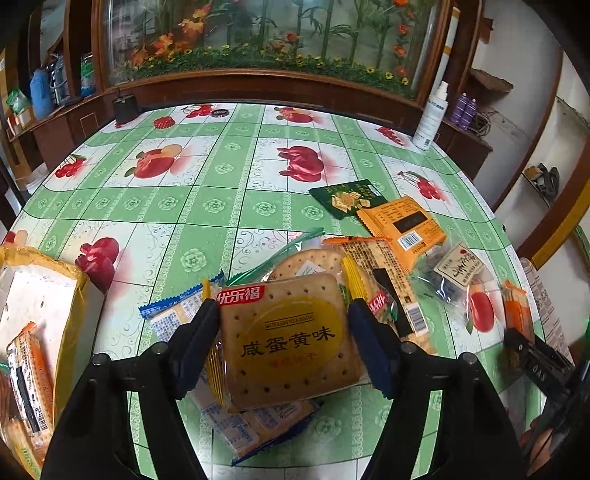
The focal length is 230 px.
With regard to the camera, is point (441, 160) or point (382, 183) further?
point (441, 160)

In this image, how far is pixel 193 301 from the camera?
0.436ft

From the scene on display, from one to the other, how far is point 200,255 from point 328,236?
4.53 inches

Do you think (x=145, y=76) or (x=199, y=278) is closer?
(x=199, y=278)

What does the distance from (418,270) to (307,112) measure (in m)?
0.38

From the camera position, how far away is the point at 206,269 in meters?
0.17

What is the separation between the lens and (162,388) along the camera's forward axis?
0.05 m

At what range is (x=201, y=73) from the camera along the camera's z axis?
2.592ft

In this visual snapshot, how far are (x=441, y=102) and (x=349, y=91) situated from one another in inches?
29.41

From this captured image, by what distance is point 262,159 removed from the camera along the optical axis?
0.28 m

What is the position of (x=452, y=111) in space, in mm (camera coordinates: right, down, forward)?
(972, -752, 873)

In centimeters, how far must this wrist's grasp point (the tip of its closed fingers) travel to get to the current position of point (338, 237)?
8.0

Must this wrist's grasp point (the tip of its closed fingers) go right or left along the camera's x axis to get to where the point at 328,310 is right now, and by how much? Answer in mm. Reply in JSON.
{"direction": "right", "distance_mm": 23}

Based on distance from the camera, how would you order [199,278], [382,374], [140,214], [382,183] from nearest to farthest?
[382,374]
[199,278]
[140,214]
[382,183]

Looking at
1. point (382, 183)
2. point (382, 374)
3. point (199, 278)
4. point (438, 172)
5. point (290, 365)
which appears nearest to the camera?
point (382, 374)

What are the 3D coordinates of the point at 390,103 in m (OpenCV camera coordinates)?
(0.561, -0.726, 0.938)

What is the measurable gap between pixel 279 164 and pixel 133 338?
24.7 cm

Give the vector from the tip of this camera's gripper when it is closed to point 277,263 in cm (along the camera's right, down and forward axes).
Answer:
(-0.4, -2.0, 3.0)

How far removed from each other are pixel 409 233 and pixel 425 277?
0.151 feet

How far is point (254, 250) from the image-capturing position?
0.19m

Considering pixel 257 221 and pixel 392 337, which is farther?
pixel 257 221

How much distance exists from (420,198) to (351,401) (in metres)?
0.28

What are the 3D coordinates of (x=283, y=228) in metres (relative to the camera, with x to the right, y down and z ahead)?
(-0.001, -0.012, 0.208)

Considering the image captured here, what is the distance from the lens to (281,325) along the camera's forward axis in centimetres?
10.5

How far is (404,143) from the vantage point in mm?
408

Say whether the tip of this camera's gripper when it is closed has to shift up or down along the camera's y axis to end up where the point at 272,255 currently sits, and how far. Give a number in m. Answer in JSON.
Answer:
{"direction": "up", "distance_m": 0.024}

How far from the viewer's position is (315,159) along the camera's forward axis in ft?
0.97
